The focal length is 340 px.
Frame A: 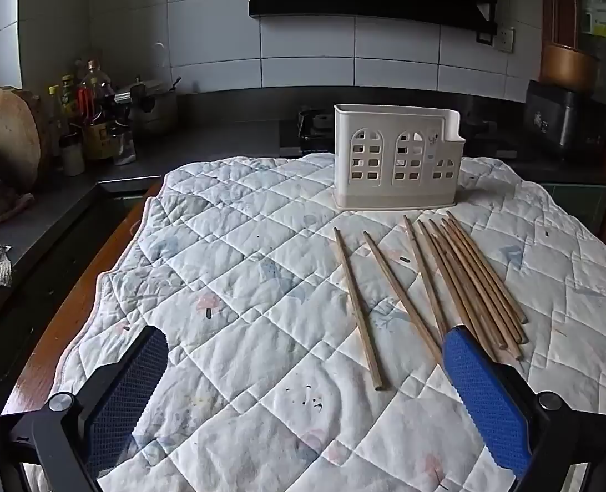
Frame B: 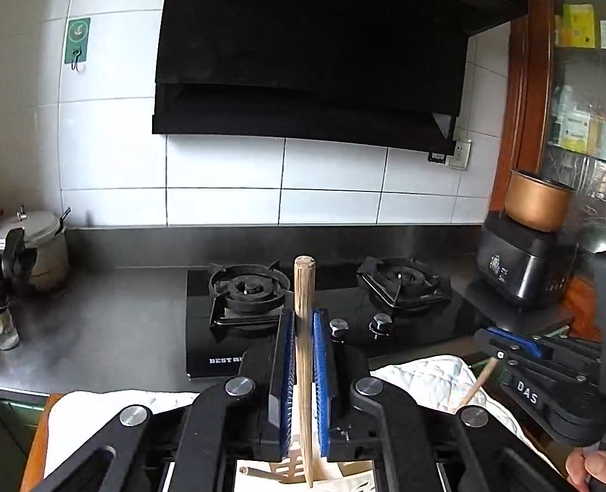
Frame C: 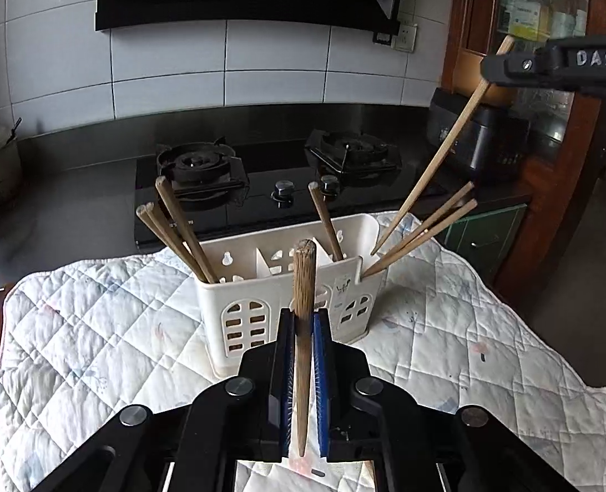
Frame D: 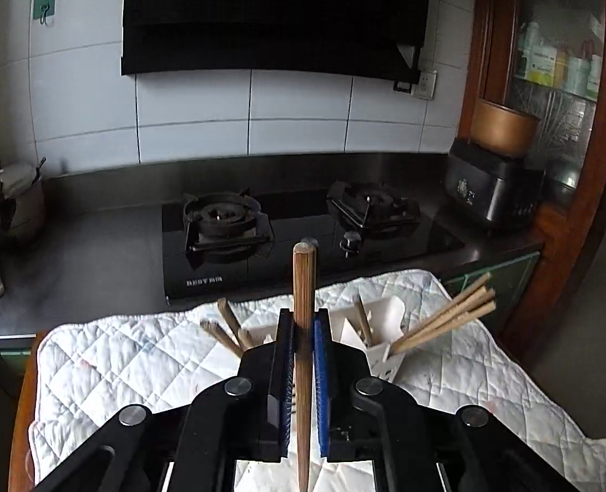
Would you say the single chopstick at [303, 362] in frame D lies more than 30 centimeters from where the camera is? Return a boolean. False
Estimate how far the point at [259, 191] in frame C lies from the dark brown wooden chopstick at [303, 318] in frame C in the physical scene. roughly 65.2 centimeters
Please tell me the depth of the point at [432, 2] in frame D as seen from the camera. Its depth is about 91.1 centimeters.
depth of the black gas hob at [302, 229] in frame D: Maybe 85.9 centimeters.
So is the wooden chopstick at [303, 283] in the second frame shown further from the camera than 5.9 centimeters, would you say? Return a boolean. True
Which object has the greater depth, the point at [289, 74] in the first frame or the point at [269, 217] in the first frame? The more distant is the point at [289, 74] in the first frame.
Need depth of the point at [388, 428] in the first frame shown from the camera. 20.7 centimeters or so.
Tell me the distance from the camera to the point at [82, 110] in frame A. I'd say 72.4 centimeters.
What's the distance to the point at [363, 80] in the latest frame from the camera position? About 99.6 centimeters from the camera.
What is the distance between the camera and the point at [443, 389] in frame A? Around 22.9 centimeters.
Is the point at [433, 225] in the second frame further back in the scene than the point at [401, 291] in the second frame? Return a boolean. True
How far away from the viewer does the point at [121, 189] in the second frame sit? The depth is 84.0 centimeters.
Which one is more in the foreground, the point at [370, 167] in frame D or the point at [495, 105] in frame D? The closer one is the point at [495, 105] in frame D.
